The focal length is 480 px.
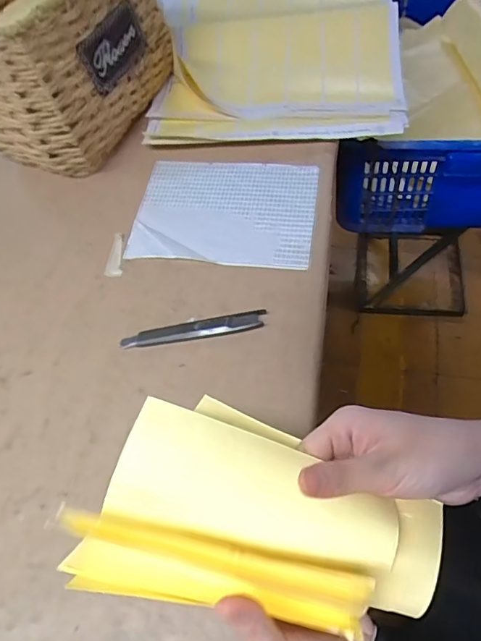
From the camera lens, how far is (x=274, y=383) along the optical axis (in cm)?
44.6

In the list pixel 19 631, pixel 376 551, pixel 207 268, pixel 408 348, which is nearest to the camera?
pixel 376 551

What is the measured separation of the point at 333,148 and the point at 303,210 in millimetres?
110

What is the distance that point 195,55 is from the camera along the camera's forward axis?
701 mm

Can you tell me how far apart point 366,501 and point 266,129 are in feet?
1.553

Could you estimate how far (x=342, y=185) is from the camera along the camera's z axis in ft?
2.570

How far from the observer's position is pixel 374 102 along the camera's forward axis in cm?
60.3

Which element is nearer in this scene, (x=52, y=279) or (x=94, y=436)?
(x=94, y=436)

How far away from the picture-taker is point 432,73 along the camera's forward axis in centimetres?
96.5

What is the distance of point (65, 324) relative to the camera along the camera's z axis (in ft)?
1.664

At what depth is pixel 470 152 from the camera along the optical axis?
0.669 metres

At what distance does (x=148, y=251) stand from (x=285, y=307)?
0.538 feet

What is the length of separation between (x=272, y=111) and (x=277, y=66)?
0.103 meters

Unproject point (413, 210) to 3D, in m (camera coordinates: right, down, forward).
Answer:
(0.295, -0.187, 0.797)

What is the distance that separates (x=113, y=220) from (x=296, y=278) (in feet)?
0.732

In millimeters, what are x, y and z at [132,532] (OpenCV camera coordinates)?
(-54, 109, 255)

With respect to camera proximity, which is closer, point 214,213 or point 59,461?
point 59,461

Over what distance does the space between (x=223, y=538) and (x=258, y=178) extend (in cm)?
42.8

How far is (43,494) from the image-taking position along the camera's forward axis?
0.426 meters

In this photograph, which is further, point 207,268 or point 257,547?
point 207,268

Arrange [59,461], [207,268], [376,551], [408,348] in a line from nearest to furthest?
[376,551]
[59,461]
[207,268]
[408,348]

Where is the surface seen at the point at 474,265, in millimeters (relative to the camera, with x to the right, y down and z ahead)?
(706, -167, 1391)

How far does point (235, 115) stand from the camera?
2.030 feet
